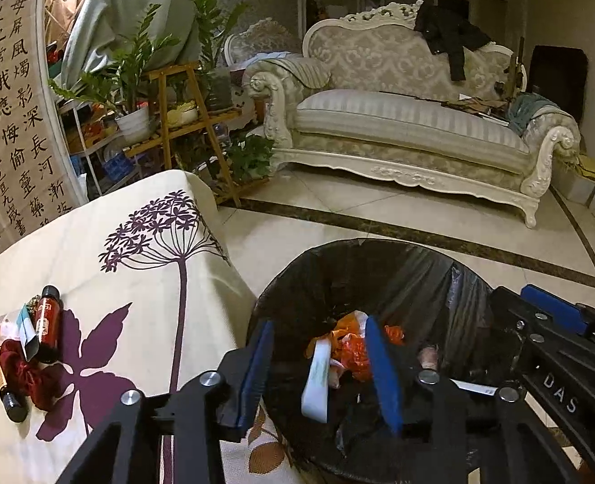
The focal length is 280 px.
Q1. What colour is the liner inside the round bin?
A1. The liner in the bin is black.

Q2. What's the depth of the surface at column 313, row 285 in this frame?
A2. 32.2 centimetres

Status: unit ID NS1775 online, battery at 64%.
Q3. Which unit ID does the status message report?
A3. The status message reports unit ID NS1775.

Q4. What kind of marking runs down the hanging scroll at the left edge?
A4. It has columns of dark brushed Chinese characters.

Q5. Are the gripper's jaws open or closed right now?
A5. The gripper is open, with a gap between its two fingers.

